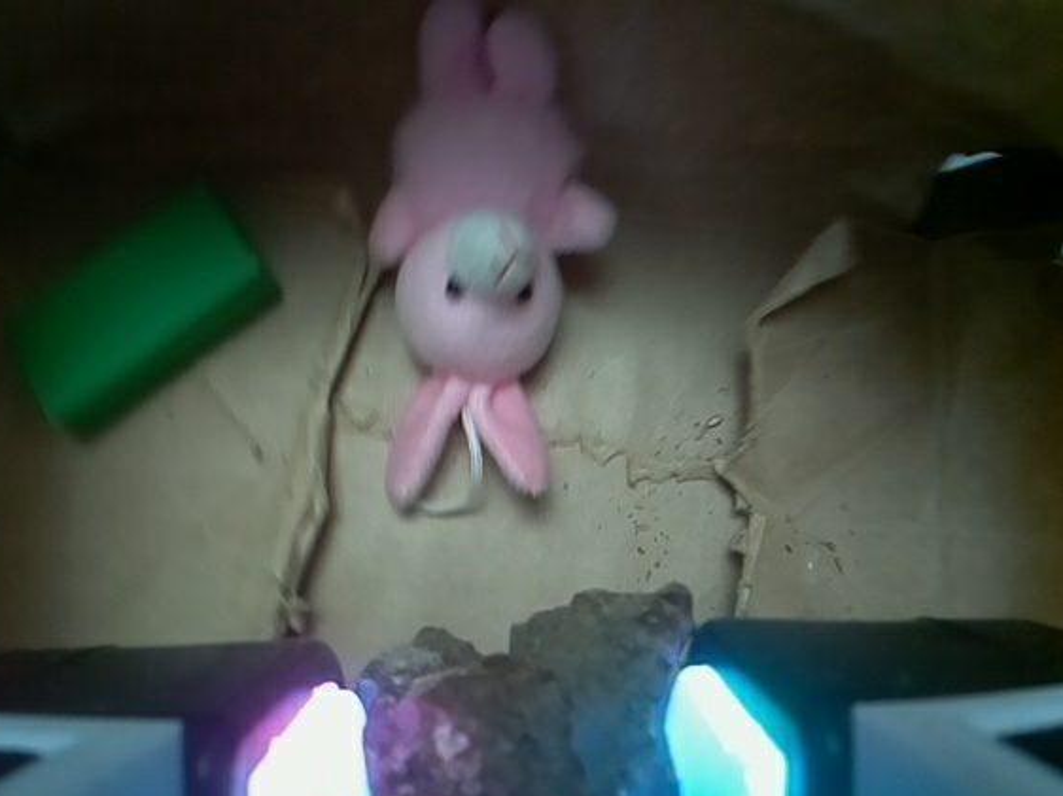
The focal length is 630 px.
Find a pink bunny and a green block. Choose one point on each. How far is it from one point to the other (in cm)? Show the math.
Pink bunny: pixel (487, 199), depth ≈ 13.4 cm
Green block: pixel (180, 282), depth ≈ 14.8 cm
Difference across the image ≈ 7.5 cm
Depth difference = 14.8 - 13.4 = 1.4 cm
Straight-line distance = √(difference across the image² + depth difference²) = √(7.5² + 1.4²) = 7.6 cm
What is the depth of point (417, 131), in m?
0.136
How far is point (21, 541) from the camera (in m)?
0.155
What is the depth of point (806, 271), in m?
0.137
